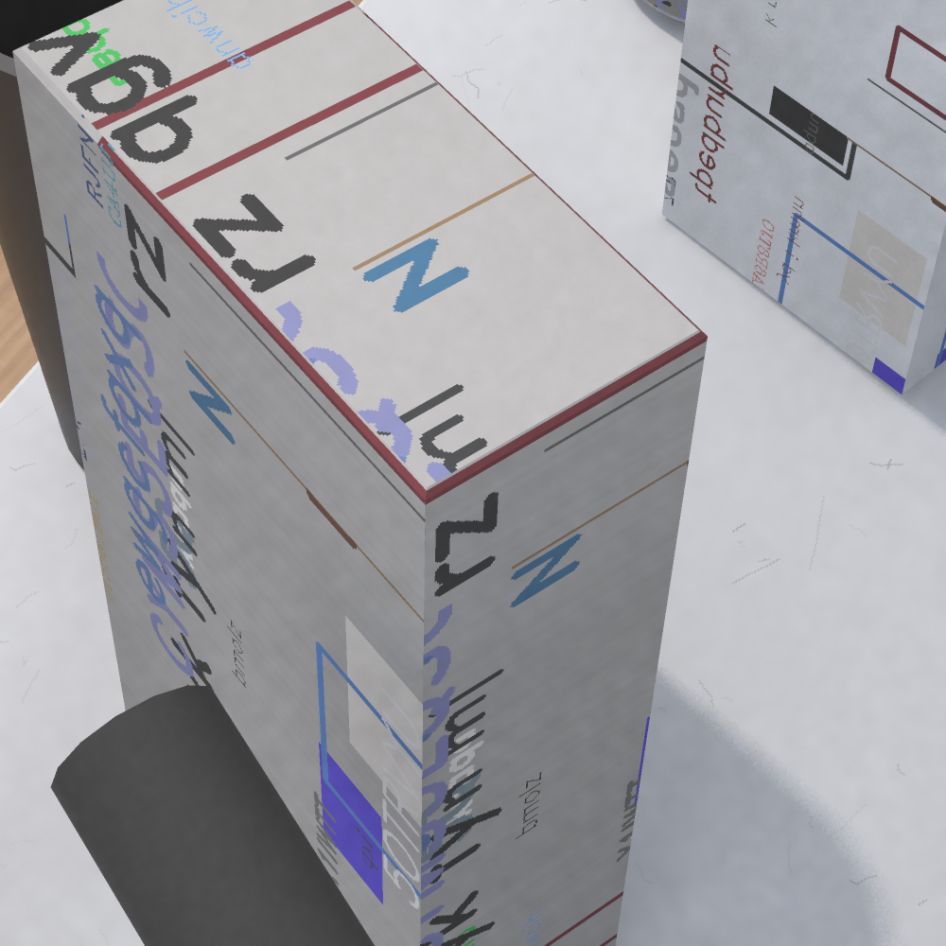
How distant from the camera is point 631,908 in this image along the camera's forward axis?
0.396 m

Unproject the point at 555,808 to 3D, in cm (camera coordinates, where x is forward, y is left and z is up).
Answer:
(33.0, -1.1, -4.6)

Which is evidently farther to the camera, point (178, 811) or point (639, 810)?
point (639, 810)

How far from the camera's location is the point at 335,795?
1.088 ft

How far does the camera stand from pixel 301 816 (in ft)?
1.153

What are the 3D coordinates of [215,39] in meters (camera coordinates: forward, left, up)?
(0.294, 0.031, 0.053)

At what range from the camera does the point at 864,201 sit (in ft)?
1.443

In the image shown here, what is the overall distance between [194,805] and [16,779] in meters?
0.151

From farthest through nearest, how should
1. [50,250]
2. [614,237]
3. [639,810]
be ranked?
1. [614,237]
2. [639,810]
3. [50,250]

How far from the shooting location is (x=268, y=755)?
1.149 feet

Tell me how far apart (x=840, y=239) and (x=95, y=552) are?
15.0 centimetres

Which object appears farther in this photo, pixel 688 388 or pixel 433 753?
pixel 433 753

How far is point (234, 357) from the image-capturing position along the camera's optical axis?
0.918 ft

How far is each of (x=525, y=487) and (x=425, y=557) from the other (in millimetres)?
14

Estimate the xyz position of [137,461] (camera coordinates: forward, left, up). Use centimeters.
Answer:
(33.3, 4.6, 0.2)

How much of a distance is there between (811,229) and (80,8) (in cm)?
14.3

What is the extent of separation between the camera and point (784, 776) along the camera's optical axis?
41.2 cm

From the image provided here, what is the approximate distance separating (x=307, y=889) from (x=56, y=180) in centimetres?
9.7

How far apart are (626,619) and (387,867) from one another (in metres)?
0.053

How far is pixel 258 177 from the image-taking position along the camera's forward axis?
0.279 meters

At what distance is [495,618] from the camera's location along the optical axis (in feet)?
0.920

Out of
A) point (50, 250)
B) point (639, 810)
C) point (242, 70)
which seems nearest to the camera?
point (242, 70)
